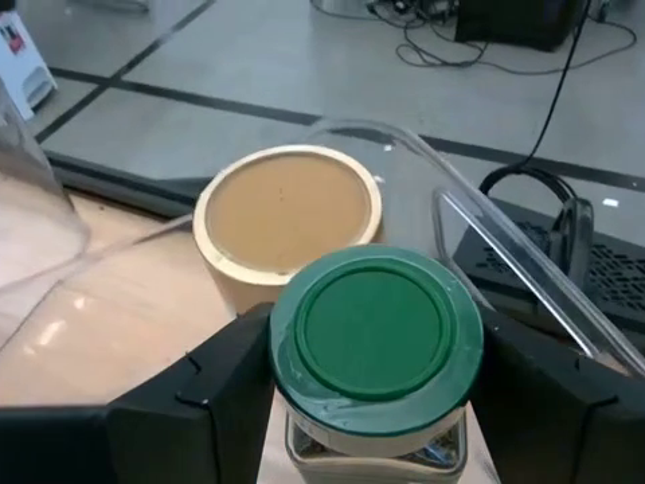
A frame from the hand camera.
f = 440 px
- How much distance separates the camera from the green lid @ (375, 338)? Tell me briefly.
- The green lid @ (375, 338) sits 0.08 m from the camera.
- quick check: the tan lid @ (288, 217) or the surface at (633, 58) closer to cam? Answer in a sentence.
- The nearer to the camera, of the tan lid @ (288, 217) and the surface at (633, 58), is the tan lid @ (288, 217).
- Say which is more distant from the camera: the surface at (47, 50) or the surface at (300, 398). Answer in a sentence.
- Looking at the surface at (47, 50) and the surface at (300, 398), the one further back is the surface at (47, 50).
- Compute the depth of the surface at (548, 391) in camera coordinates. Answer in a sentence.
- The image puts the surface at (548, 391) at a depth of 0.07 m.
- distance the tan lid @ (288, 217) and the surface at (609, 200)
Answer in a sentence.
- Taking depth into account, the tan lid @ (288, 217) and the surface at (609, 200) are 1.56 m apart.
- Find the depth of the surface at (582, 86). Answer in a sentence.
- The camera is separated from the surface at (582, 86) by 1.75 m.
